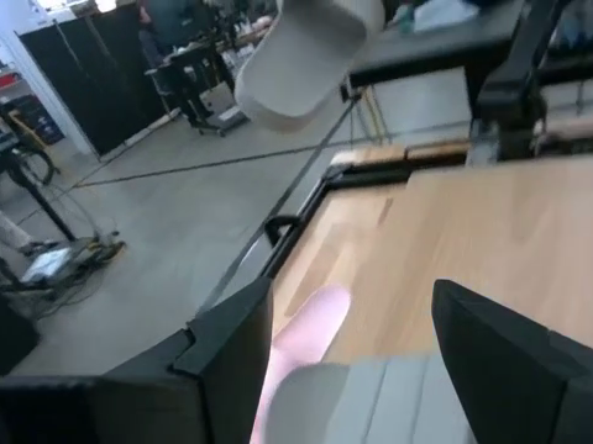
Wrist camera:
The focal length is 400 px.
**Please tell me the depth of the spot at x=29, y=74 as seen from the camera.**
The spot at x=29, y=74 sits about 4.67 meters away.

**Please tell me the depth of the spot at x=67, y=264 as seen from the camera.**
The spot at x=67, y=264 sits about 2.96 meters away.

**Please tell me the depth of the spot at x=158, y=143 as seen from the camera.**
The spot at x=158, y=143 sits about 5.23 meters away.

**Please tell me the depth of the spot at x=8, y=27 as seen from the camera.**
The spot at x=8, y=27 sits about 4.41 meters away.

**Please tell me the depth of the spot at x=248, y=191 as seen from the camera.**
The spot at x=248, y=191 sits about 3.16 meters away.

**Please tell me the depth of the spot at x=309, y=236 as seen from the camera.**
The spot at x=309, y=236 sits about 0.74 meters away.

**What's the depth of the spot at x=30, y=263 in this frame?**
It's 3.20 meters away.

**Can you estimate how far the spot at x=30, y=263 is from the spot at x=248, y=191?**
The distance is about 1.79 meters.

